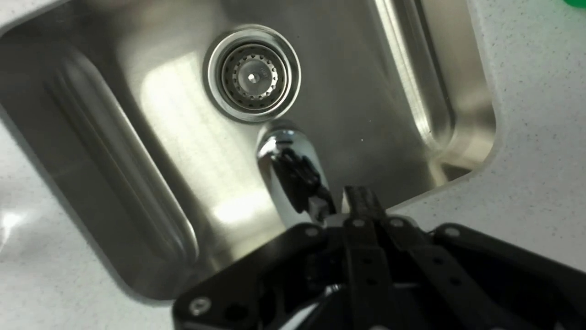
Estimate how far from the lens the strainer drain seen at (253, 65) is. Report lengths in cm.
about 43.3 centimeters
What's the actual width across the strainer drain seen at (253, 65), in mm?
about 117 millimeters
